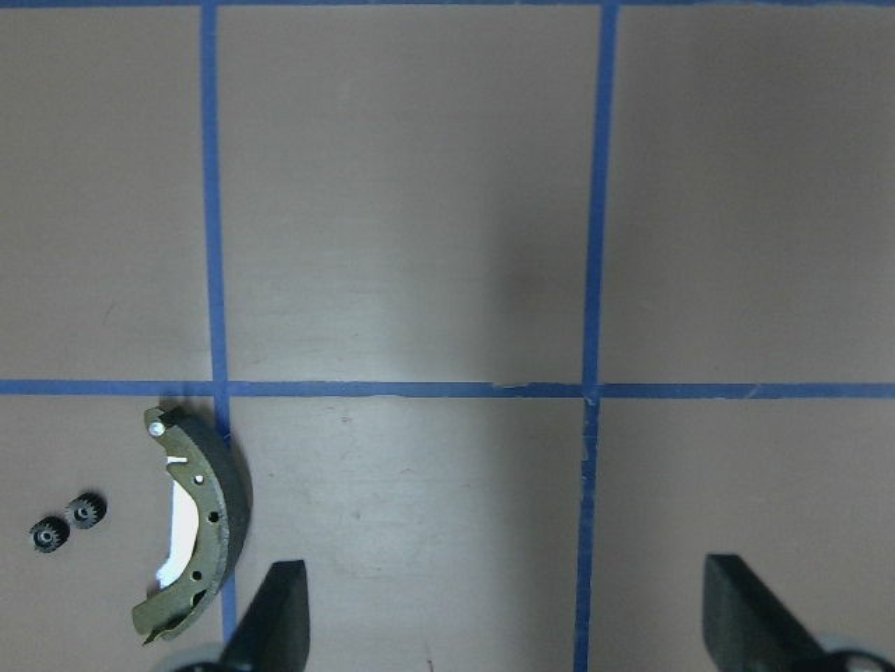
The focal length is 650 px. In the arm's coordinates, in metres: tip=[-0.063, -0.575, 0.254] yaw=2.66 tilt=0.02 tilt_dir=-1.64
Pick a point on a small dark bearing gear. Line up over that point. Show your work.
Small dark bearing gear: at (51, 532)
Going straight down, the gripper lands at: (477, 390)
Gap right in the picture ≈ -0.285 m
Gap up in the picture ≈ -0.091 m
Picture right, in the arm's axes = (cos(yaw), sin(yaw)) = (cos(2.66), sin(2.66)) = (-0.886, 0.463)
Picture up, in the arm's axes = (-sin(yaw), cos(yaw)) = (-0.463, -0.886)
Move = gap right × picture right + gap up × picture up = -0.285 × (-0.886, 0.463) + (-0.091) × (-0.463, -0.886) = (0.295, -0.051) m
Target = tip + move = (-0.063, -0.575) + (0.295, -0.051) = (0.232, -0.626) m
Length of the move = √(0.295² + (-0.051)²) = 0.299 m
Lined up before the move (within 0.02 m)? 0.299 ≥ 0.02, so no
